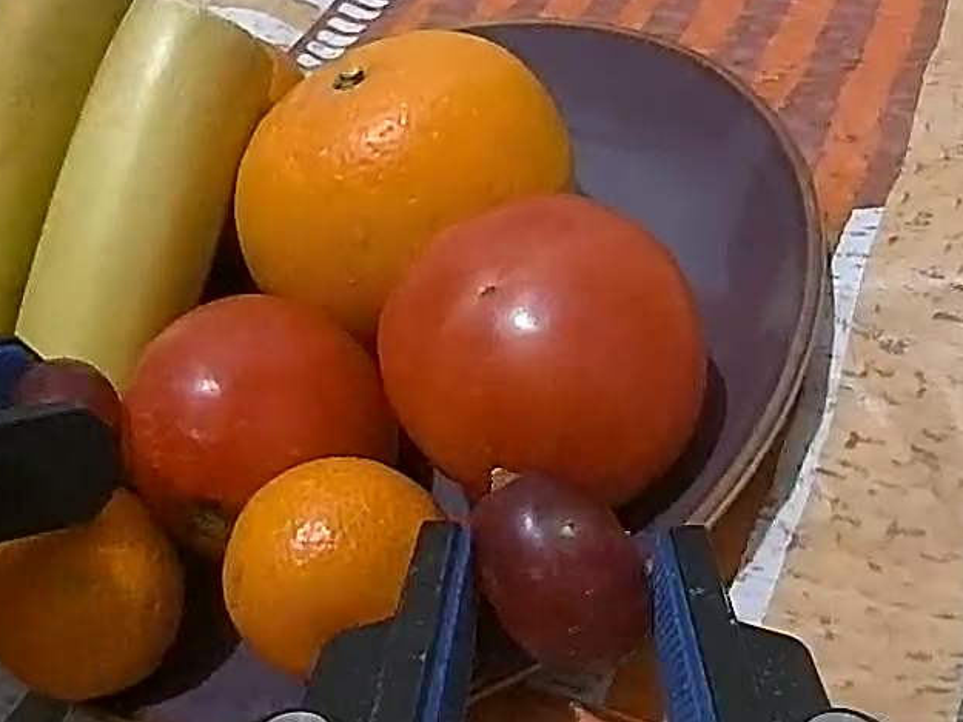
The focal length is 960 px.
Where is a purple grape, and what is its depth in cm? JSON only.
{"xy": [560, 567], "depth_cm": 11.2}
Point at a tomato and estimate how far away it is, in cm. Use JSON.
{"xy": [540, 348], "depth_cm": 12.5}
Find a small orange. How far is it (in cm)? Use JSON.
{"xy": [77, 598], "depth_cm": 12.9}
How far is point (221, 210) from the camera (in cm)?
18.0
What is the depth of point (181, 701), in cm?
13.7
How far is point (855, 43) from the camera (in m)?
0.224
